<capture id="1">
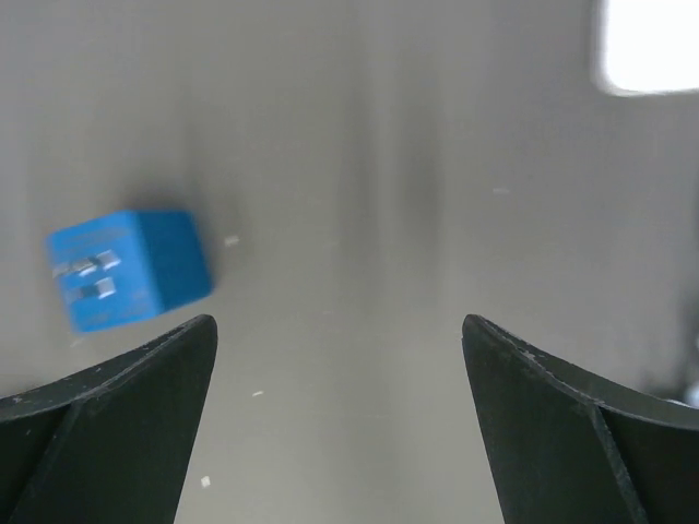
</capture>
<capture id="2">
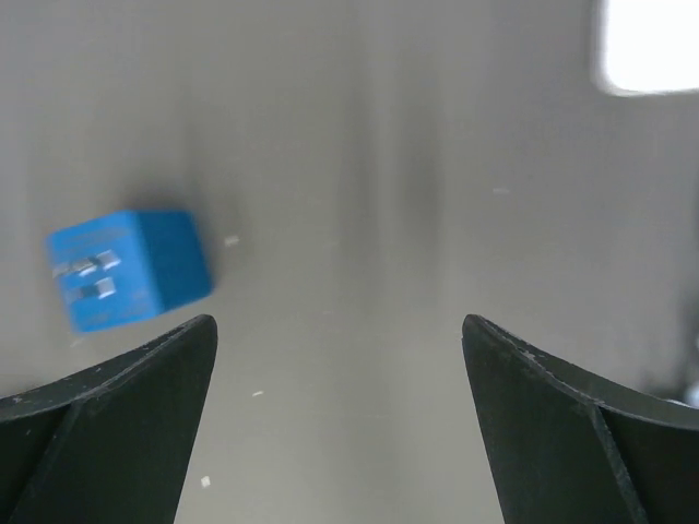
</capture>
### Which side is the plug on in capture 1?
left

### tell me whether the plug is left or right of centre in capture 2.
left

